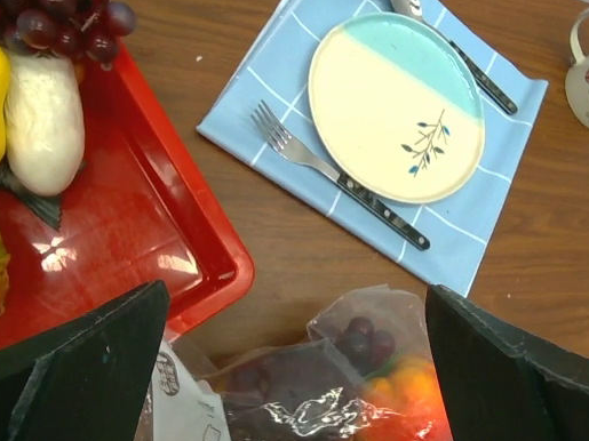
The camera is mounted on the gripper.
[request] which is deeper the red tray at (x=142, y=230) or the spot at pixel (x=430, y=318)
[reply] The red tray at (x=142, y=230).
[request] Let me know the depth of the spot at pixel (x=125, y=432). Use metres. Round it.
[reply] 0.12 metres.
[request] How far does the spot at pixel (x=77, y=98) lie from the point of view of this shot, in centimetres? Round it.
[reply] 31 centimetres.
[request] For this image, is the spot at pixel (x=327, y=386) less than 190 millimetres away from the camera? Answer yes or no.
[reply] No.
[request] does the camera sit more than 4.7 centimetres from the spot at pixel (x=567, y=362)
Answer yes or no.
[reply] Yes.
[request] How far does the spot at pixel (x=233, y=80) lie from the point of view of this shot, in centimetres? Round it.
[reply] 41 centimetres.
